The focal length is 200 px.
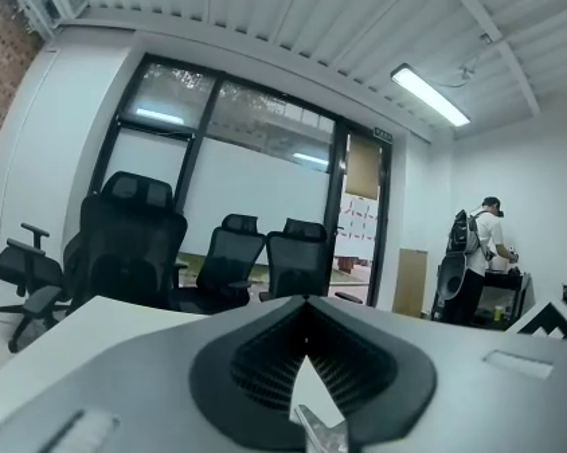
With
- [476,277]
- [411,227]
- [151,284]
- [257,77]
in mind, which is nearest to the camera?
[151,284]

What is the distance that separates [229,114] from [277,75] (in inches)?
26.70

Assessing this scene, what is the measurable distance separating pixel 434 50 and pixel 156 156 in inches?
111.92

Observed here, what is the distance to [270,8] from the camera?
3.814ft

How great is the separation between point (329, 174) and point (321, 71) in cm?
118.9

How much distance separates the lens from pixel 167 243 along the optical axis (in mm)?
894

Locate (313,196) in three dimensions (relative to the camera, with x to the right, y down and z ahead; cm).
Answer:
(34.2, -33.4, 226.0)

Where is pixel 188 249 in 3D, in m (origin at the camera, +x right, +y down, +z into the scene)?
(-0.901, 0.232, 1.878)

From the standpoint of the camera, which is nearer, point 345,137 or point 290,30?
point 290,30

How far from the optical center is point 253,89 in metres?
1.98

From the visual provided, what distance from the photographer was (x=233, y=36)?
1.48 meters

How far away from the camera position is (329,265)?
7.591 ft

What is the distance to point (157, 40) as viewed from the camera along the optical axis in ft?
4.54

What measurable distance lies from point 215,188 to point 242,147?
0.52 metres

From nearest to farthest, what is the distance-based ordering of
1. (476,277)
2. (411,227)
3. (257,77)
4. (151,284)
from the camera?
(151,284), (476,277), (257,77), (411,227)

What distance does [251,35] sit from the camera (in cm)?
150.8

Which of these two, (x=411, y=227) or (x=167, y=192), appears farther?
(x=411, y=227)

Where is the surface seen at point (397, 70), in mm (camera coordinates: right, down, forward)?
(898, -1228, 1167)

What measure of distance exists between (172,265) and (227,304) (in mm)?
625

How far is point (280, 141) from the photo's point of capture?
6.935 feet

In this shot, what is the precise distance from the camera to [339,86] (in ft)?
6.09

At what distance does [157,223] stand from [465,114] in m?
2.72
